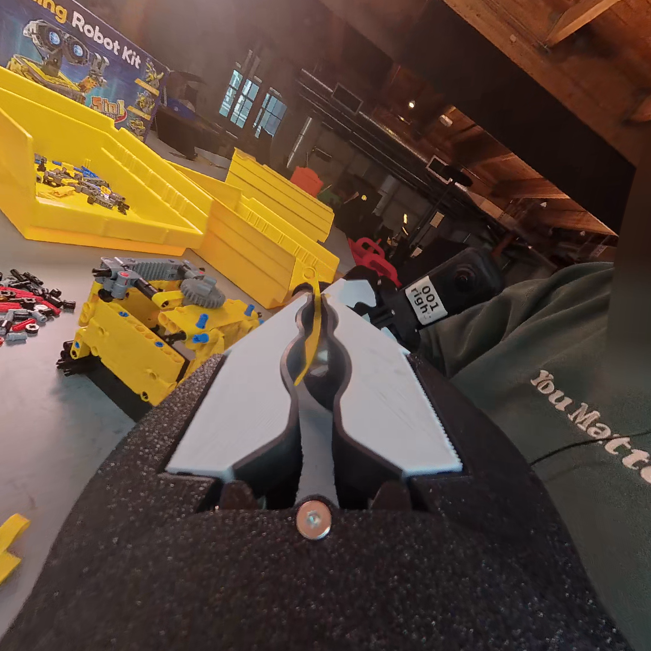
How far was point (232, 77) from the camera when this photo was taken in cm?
424.2

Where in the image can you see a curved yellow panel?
[310, 338]

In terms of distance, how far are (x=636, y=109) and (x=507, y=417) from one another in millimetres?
4936

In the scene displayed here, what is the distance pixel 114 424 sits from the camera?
0.204 m

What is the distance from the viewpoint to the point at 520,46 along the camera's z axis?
309.4 cm

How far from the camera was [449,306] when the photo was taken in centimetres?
26.8

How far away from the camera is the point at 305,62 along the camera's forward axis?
4323 mm

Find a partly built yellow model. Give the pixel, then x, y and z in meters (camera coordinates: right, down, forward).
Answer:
(149, 334), at (-0.110, 0.006, 0.188)

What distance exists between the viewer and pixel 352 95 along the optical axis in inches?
185.61

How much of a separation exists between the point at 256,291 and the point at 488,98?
13.745 feet

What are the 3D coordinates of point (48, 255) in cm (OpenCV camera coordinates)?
(-28.4, -7.1, 30.8)

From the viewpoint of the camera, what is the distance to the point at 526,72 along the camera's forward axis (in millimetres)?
3186

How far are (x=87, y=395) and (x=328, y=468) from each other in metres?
0.202

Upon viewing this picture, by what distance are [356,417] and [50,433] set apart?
0.675ft

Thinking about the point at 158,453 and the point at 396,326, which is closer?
the point at 158,453

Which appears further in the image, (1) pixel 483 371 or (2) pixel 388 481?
(1) pixel 483 371

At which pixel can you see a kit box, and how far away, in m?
(78,57), 0.463 m

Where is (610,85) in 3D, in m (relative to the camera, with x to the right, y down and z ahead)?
(2.947, -2.477, 3.193)

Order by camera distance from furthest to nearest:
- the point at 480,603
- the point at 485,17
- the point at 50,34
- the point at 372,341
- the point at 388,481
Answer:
the point at 485,17 → the point at 50,34 → the point at 372,341 → the point at 388,481 → the point at 480,603

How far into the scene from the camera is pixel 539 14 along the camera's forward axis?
3.008m
